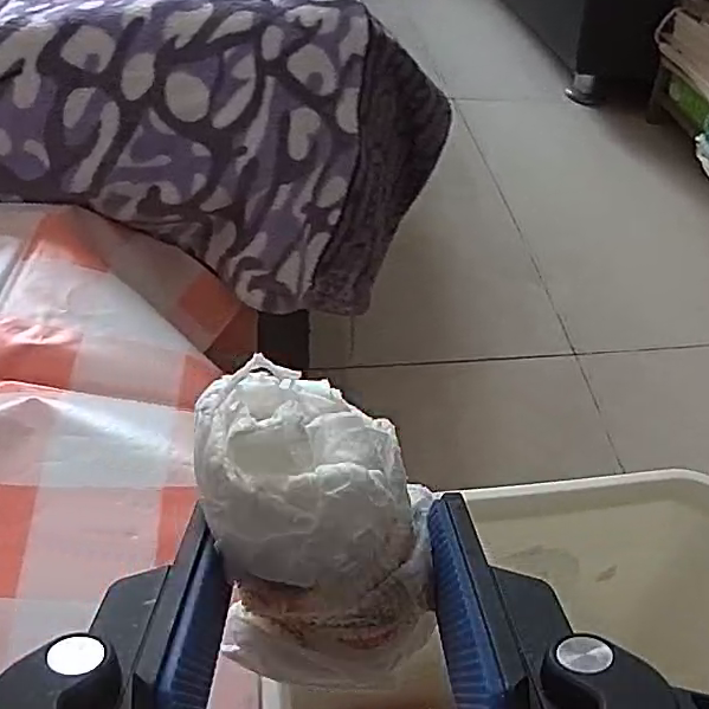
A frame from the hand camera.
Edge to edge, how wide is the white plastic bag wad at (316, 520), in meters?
0.03m

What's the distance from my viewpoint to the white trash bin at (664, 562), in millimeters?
330mm

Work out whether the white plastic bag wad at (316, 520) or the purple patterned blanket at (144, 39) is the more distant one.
The purple patterned blanket

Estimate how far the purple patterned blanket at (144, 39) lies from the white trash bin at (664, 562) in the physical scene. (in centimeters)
46cm

